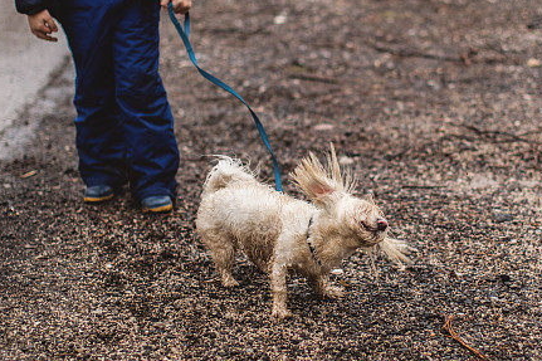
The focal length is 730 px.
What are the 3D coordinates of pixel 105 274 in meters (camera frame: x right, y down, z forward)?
(-0.77, 0.44, 3.50)

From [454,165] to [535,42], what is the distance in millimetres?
2280

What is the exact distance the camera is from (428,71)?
18.7 ft

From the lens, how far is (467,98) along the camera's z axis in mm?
5185

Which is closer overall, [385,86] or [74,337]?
[74,337]

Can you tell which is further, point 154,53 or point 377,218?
point 154,53

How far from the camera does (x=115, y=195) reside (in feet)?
13.9

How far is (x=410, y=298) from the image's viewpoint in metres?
3.21

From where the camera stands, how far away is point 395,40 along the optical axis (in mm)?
6241

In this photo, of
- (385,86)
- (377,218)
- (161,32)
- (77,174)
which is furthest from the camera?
(161,32)

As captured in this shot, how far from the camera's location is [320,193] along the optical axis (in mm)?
2937

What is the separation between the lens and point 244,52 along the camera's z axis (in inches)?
245

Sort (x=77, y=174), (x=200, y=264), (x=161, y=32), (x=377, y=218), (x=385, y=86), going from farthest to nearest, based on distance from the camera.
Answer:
1. (x=161, y=32)
2. (x=385, y=86)
3. (x=77, y=174)
4. (x=200, y=264)
5. (x=377, y=218)

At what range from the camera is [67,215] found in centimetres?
406

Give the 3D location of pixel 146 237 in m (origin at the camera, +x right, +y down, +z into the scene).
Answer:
(-0.63, 0.29, 3.80)

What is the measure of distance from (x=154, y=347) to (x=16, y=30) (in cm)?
449

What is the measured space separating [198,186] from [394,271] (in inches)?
54.7

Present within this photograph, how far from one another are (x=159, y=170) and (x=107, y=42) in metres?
0.72

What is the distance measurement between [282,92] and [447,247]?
2.28 metres

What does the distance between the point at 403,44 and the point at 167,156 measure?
2.90 meters

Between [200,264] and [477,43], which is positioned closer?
[200,264]

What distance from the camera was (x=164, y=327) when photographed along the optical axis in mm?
3098

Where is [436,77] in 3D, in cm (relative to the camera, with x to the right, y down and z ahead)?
(129, -81, 557)
